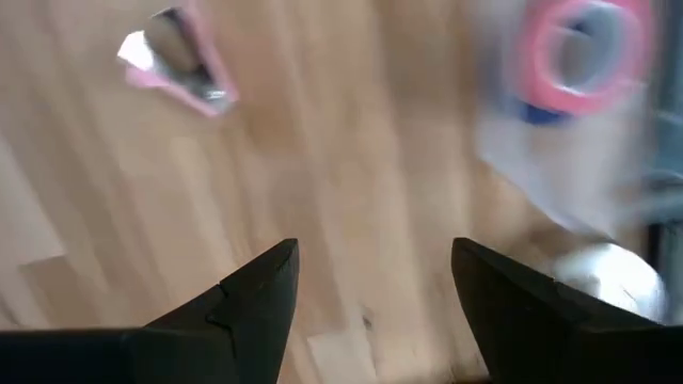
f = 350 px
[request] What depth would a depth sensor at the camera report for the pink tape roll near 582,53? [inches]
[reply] 6.4
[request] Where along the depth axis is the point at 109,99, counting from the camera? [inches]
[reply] 7.4
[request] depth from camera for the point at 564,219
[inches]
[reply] 9.4
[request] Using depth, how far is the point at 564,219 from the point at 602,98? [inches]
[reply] 4.1
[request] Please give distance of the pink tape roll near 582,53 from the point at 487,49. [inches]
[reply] 2.1
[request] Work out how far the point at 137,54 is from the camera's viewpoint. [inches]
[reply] 7.1
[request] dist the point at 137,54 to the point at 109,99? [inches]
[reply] 1.2
